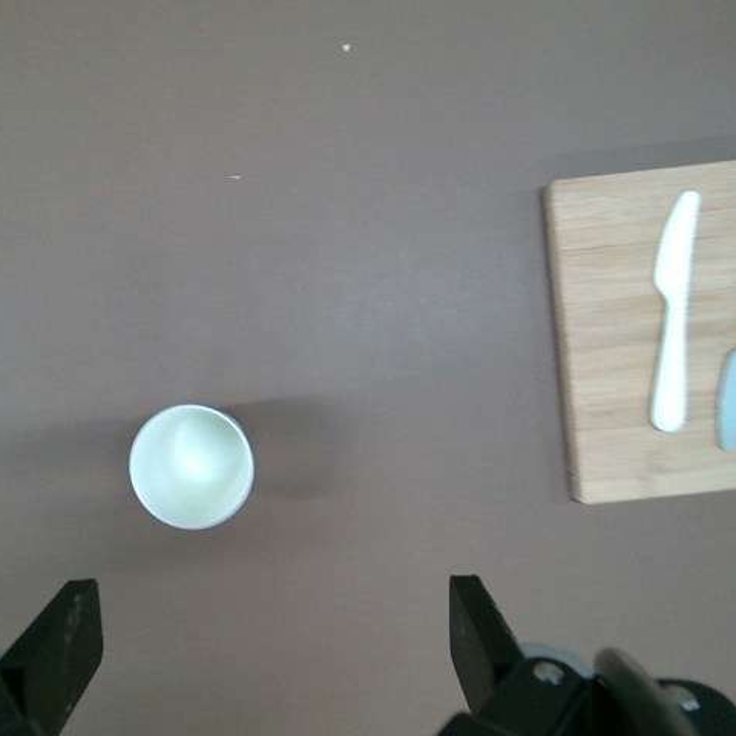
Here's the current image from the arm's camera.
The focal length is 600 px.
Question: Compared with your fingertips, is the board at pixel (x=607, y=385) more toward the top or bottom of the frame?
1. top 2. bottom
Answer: 1

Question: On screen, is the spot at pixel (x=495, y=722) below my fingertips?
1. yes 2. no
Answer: 1

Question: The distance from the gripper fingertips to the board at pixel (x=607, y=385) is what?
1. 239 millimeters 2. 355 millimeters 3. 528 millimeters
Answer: 2

